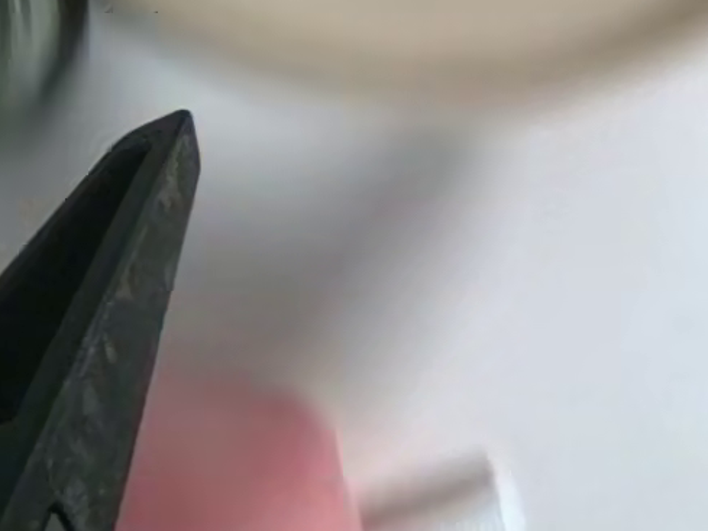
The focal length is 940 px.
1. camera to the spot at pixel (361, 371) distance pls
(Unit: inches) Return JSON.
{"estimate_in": 10.0}
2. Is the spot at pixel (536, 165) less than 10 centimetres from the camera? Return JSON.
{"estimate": false}
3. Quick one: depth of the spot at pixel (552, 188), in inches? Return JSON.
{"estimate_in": 9.1}
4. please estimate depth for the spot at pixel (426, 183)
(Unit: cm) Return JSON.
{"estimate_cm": 23.5}
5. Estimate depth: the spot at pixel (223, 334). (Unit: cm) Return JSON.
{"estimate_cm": 25.7}
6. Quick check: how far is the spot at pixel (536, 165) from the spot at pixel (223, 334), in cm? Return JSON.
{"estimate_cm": 9.5}
